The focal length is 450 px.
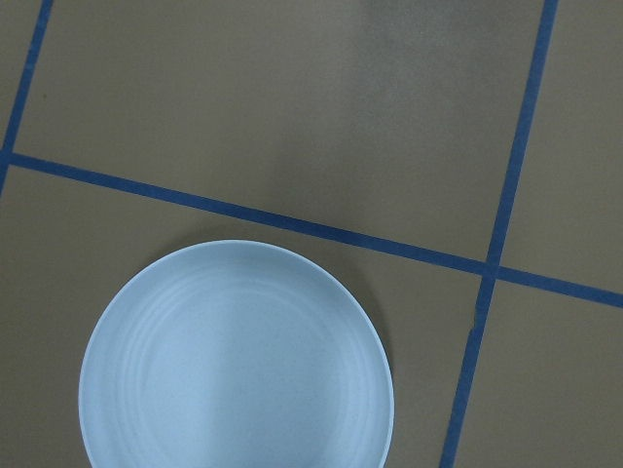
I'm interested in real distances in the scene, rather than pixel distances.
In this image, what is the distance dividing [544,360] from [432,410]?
0.090 meters

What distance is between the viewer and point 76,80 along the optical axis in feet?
1.211

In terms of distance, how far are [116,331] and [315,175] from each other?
0.622 ft

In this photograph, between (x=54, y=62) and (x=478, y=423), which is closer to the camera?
(x=478, y=423)

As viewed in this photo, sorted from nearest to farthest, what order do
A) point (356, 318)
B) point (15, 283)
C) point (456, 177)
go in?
1. point (356, 318)
2. point (456, 177)
3. point (15, 283)

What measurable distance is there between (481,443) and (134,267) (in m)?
0.295

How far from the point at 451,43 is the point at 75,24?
306mm

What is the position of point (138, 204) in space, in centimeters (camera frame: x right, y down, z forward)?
(-13.9, -2.3, 36.0)

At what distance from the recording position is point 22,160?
1.206ft

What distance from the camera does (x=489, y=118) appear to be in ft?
1.120

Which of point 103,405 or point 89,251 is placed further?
point 89,251

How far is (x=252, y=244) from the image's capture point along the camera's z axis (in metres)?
0.325

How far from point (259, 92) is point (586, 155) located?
0.830ft

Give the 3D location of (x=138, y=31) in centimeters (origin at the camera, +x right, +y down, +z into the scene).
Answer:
(-14.2, -16.4, 36.7)

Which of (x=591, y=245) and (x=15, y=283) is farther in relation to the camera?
(x=15, y=283)

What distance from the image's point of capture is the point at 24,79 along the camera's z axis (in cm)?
37.2

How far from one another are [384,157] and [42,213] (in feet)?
0.915

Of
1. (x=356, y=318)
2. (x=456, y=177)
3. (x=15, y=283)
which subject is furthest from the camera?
(x=15, y=283)

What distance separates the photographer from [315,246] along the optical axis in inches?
13.71

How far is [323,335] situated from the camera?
33.7 centimetres

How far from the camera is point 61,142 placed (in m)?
0.367

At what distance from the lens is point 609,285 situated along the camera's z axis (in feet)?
1.080

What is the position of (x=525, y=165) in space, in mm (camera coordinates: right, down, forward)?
(159, -50, 338)
